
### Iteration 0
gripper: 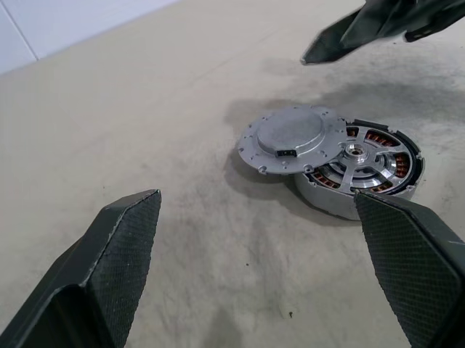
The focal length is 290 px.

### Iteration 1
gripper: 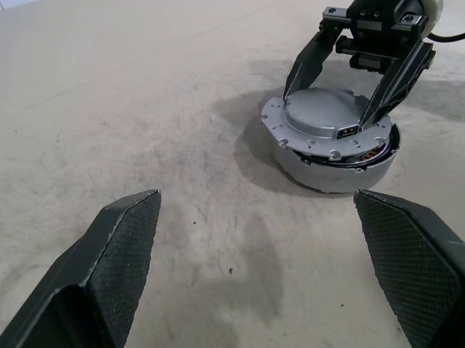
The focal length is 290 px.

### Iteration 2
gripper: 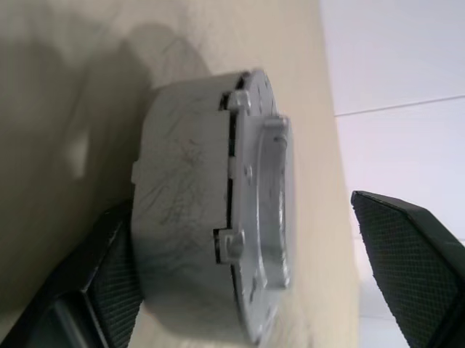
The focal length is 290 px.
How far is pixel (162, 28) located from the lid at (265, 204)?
Roughly 9.1 cm.

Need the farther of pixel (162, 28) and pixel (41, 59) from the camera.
Pixel (162, 28).

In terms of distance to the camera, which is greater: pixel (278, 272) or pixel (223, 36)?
Pixel (223, 36).

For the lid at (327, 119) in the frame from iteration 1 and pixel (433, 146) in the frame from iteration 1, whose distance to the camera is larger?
Pixel (433, 146) in the frame from iteration 1.

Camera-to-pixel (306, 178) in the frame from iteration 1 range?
Roughly 19.6 cm.

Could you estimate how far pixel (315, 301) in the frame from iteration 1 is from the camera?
Roughly 15.4 cm.

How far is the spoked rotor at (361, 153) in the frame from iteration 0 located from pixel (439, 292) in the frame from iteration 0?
Roughly 15.1 cm.

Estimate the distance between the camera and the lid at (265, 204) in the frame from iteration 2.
Roughly 7.9 cm.

